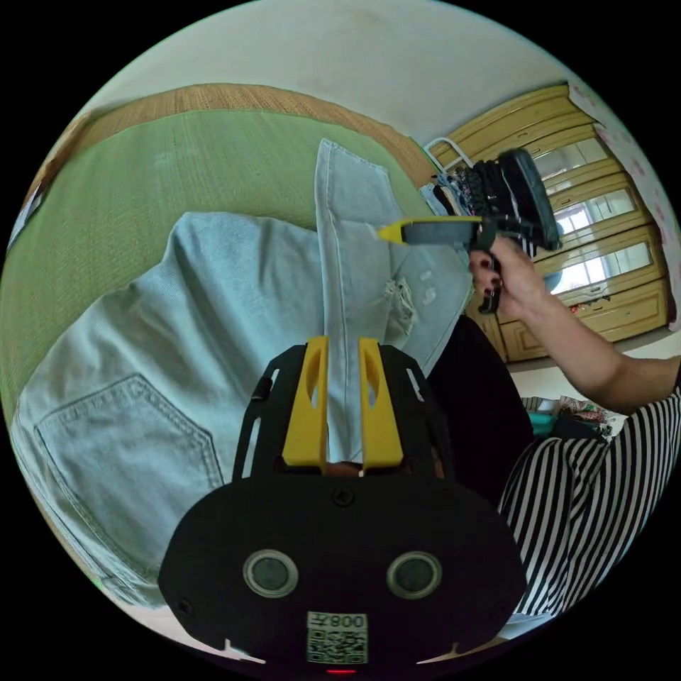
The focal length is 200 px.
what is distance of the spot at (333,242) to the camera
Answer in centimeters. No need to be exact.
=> 33 cm
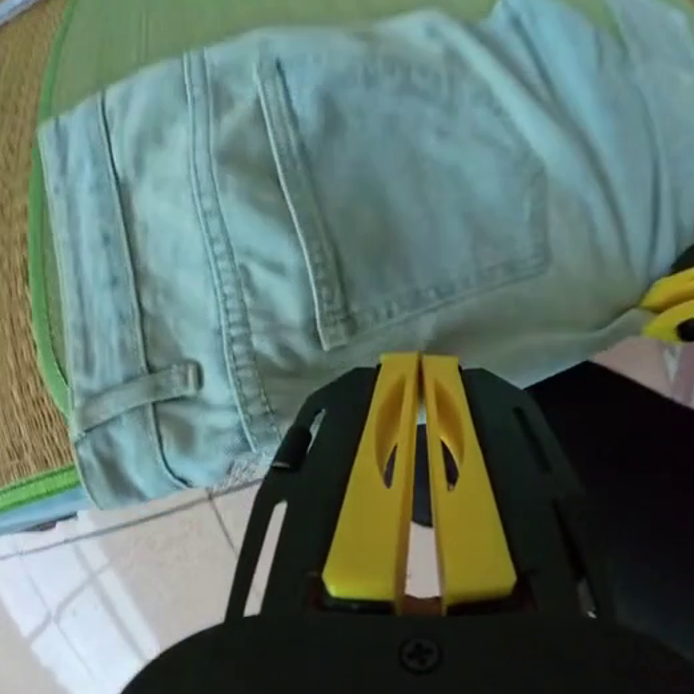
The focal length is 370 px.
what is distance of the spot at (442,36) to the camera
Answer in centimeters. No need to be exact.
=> 24 cm
